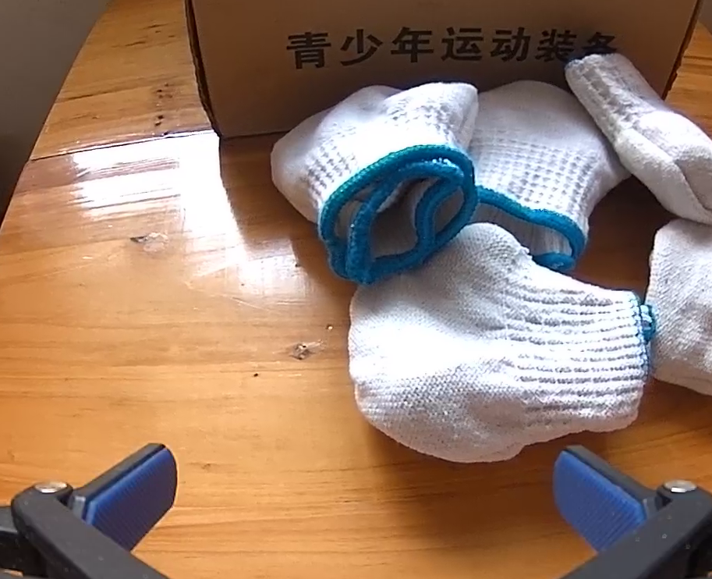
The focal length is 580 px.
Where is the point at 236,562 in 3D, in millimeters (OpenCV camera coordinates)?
(-47, 105, 204)

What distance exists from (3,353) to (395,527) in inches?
8.39

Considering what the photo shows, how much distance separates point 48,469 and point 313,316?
0.143 metres

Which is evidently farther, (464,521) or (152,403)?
(152,403)

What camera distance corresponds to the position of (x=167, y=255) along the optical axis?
291 millimetres

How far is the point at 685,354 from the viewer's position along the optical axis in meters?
0.222

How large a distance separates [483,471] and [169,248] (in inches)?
7.50

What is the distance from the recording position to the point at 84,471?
0.739 ft

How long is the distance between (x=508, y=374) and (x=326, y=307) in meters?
0.102

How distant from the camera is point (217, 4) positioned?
0.261 metres

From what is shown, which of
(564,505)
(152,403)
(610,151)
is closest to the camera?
(564,505)

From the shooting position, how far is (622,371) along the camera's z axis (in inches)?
7.70

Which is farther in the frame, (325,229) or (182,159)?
(182,159)

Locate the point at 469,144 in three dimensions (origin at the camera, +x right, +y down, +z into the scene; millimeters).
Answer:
(55, -71, 273)

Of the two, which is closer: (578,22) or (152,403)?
(152,403)

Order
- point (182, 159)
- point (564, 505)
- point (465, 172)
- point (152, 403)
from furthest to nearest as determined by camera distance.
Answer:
point (182, 159) → point (152, 403) → point (465, 172) → point (564, 505)

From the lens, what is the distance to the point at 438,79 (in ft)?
1.043

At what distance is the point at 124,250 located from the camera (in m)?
0.295

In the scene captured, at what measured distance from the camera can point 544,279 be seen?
0.735 feet

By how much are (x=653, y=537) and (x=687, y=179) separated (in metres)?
0.212

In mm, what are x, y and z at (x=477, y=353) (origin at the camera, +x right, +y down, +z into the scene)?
(42, 22, 199)

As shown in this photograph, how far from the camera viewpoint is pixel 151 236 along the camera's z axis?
29.9cm

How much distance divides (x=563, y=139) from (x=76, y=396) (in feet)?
0.869
